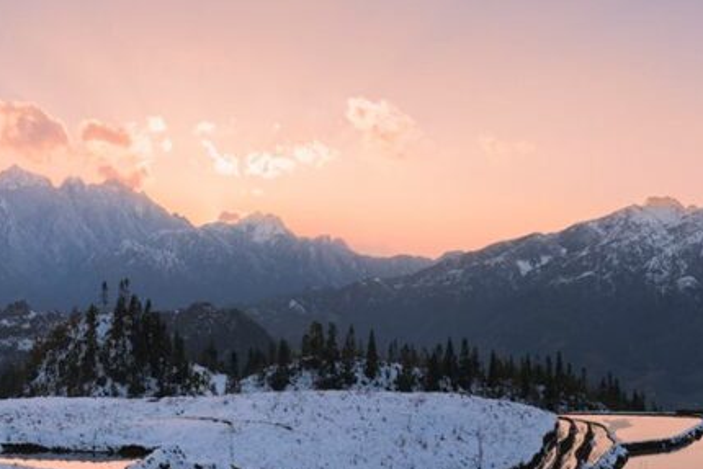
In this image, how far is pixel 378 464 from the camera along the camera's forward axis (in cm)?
5978

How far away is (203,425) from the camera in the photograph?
64223mm

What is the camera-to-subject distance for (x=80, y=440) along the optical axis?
6381 centimetres

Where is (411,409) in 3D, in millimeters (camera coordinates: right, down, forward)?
(5589, 15745, 72825)

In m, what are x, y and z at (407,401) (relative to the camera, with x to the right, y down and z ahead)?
(5.48, 15.53, 75.37)

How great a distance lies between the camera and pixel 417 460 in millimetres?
61605

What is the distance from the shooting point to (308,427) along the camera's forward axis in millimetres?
64860

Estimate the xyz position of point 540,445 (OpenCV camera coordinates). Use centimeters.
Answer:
(1712, 1912, 7199)

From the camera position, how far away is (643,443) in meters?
73.0

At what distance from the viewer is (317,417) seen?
6799 centimetres

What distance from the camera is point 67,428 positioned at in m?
66.7

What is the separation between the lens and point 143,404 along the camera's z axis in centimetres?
7869
